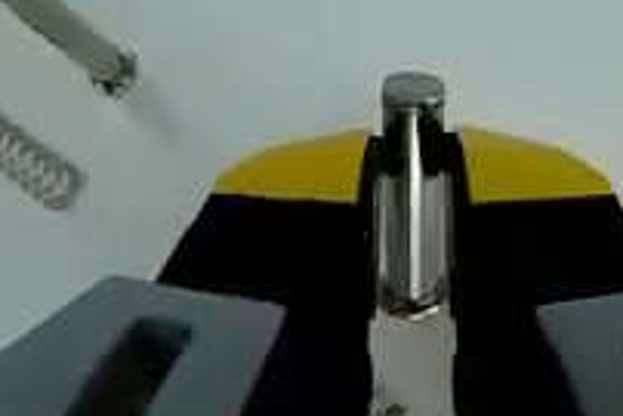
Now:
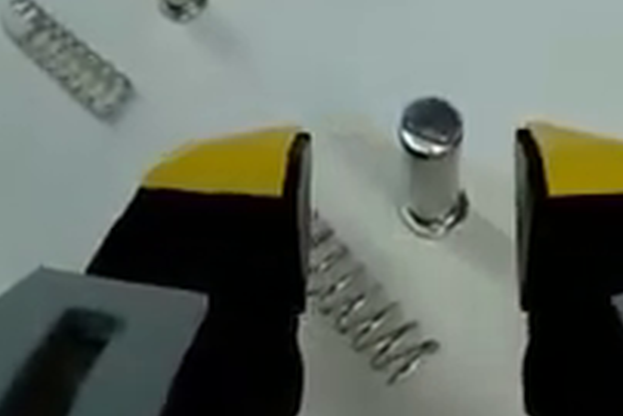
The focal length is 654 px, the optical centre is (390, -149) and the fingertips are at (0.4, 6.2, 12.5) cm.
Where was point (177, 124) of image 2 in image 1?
[130, 201]
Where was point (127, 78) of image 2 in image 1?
[73, 166]
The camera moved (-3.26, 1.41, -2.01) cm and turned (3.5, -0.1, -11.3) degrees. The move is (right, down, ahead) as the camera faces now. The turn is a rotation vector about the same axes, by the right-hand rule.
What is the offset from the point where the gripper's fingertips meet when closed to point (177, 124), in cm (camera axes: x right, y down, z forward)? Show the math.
Match in image 1: (130, 201)
Lens distortion: too large to triangulate
Depth ≈ 16.4 cm
Right of the camera ≈ -5.9 cm
Down from the camera ≈ 7.6 cm
Offset = (right, down, depth) - fingertips = (-5.9, 7.6, 16.4) - (0.4, 6.2, 12.5) = (-6.3, 1.4, 3.9) cm
Between the fingers? no
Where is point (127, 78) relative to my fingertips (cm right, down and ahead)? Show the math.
Match in image 1: (73, 166)
Lens distortion: too large to triangulate
Depth ≈ 17.6 cm
Right of the camera ≈ -7.8 cm
Down from the camera ≈ 6.8 cm
Offset = (right, down, depth) - fingertips = (-7.8, 6.8, 17.6) - (0.4, 6.2, 12.5) = (-8.2, 0.6, 5.1) cm
Between the fingers? no
